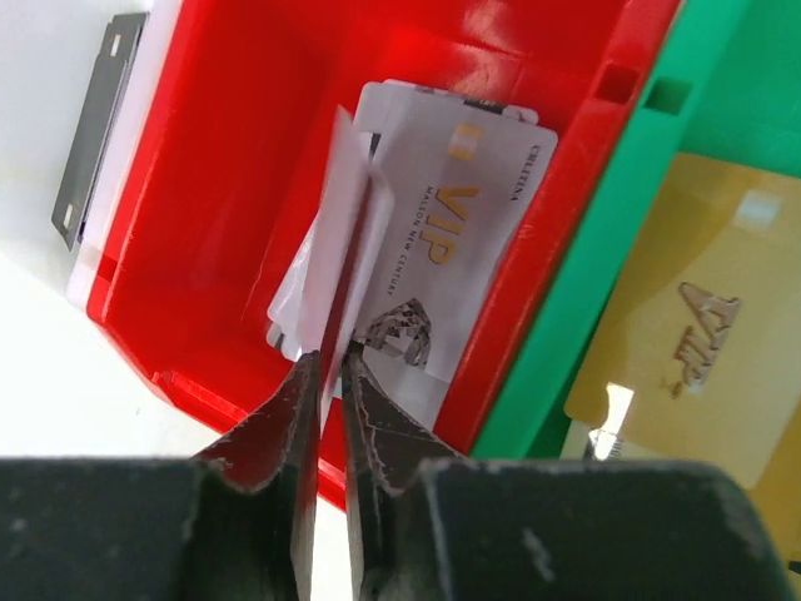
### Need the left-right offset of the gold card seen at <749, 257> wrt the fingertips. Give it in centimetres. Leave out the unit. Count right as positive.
11.7

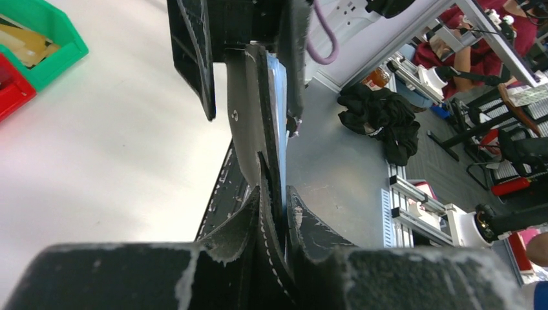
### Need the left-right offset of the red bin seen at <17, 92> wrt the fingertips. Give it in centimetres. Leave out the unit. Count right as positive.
-36.2

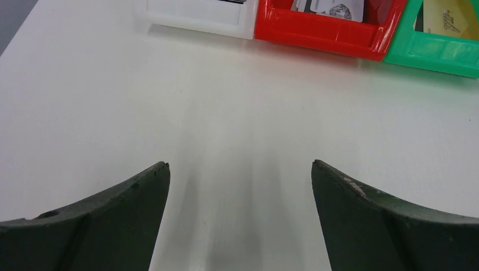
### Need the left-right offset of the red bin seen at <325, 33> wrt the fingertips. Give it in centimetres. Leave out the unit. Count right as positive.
7.6

